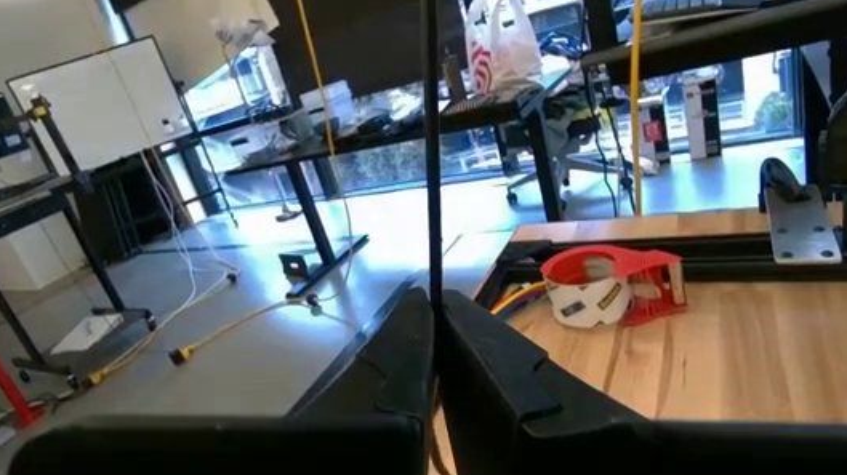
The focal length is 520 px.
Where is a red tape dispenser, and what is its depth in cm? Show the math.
Pixel: (615, 285)
Endpoints: (548, 287), (683, 282)
Size in the image = sqrt((683 - 548)**2 + (287 - 282)**2) = 135 px
Real size ~ 11.0 cm
Distance = focal length * real size / size in the image = 520 * 11.0 / 135 = 42.4 cm
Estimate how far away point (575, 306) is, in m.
0.46
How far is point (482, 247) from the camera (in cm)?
232.1
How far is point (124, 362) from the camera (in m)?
2.39
